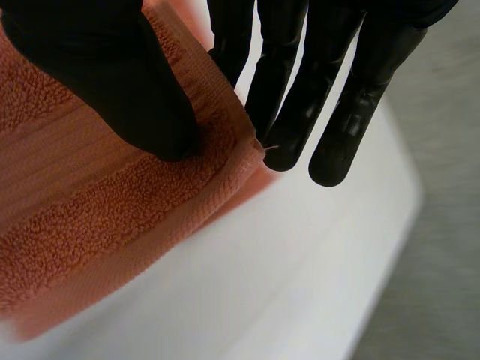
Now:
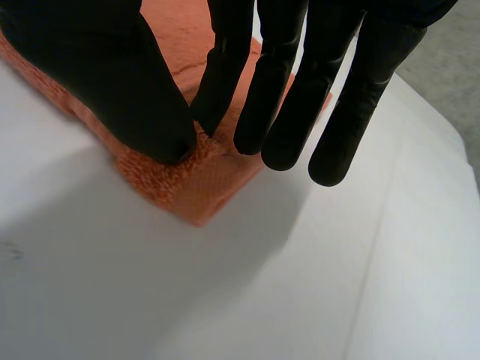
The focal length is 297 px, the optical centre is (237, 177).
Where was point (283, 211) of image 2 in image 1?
[209, 273]
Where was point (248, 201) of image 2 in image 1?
[187, 265]
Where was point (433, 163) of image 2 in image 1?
[363, 233]
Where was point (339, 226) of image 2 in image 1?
[246, 286]
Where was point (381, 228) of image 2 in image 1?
[279, 290]
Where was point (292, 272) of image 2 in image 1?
[197, 317]
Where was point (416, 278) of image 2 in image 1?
[286, 329]
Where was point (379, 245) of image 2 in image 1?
[270, 303]
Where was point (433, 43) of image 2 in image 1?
[430, 116]
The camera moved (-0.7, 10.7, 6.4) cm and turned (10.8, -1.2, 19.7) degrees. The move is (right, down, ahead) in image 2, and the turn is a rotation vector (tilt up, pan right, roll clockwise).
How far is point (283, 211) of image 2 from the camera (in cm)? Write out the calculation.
Same point in image 1: (209, 273)
Lens distortion: small
Without the rotation = (209, 273) rotated by (-10.8, 1.2, -19.7) degrees = (260, 342)
Disparity in y = 342 - 211 = 131 px
Pixels from centre = 342 - 177 = 165 px
Depth = (focal length * move down - pixels from centre * move ahead) / disparity = (297 * 10.7 - 165 * 6.4) / 131 = (3177.9 - 1056) / 131 = 2121.9 / 131 = 16.2 cm
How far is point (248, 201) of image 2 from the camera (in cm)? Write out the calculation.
Same point in image 1: (187, 265)
Lens distortion: small
Without the rotation = (187, 265) rotated by (-10.8, 1.2, -19.7) degrees = (235, 341)
Disparity in y = 341 - 201 = 140 px
Pixels from centre = 341 - 177 = 164 px
Depth = (focal length * move down - pixels from centre * move ahead) / disparity = (297 * 10.7 - 164 * 6.4) / 140 = (3177.9 - 1049.6) / 140 = 2128.3 / 140 = 15.2 cm
